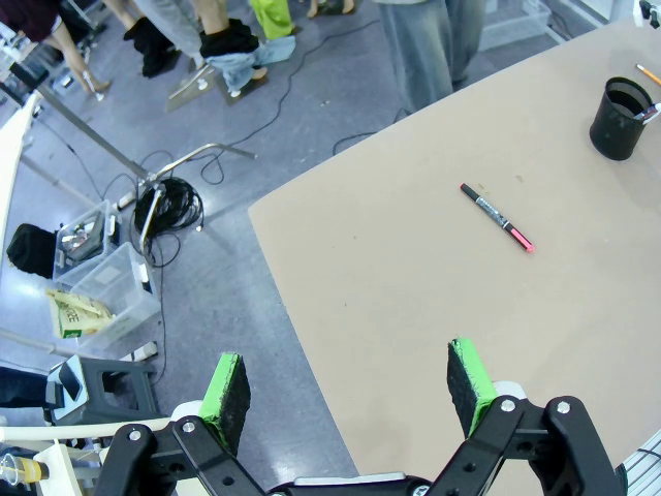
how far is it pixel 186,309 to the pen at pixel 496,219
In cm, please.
Roughly 150 cm in a straight line.
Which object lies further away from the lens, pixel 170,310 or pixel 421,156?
Pixel 170,310.
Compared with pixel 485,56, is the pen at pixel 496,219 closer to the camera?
Yes
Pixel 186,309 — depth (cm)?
It's 164 cm away.
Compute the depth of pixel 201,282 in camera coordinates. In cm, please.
That's 166 cm.
